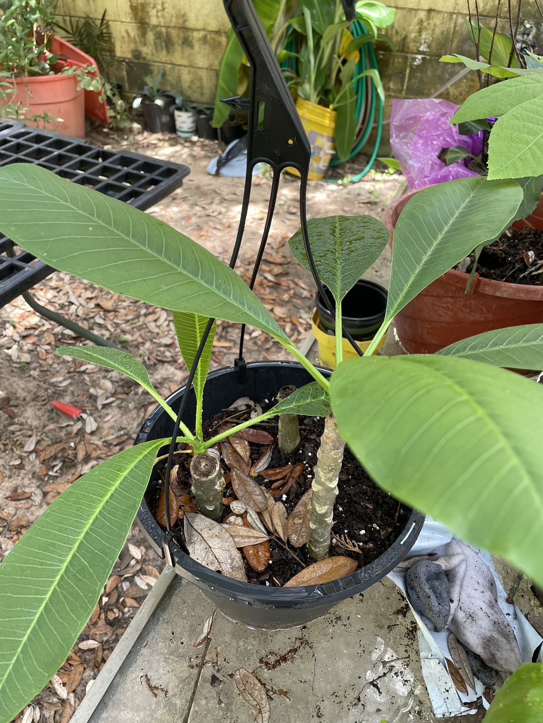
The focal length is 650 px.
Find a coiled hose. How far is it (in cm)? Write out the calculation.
Location: (362, 99)
Edge pixels: (353, 22), (365, 173)
Span in pixels = sqrt((365 - 353)^2 + (173 - 22)^2) = 151 px
Actual span: about 44.3 cm
Depth = focal length * actual span / span in pixels = 650 * 44.3 / 151 = 190.7 cm
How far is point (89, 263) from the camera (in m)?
0.558
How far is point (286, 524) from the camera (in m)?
0.785
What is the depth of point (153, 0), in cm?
192.3
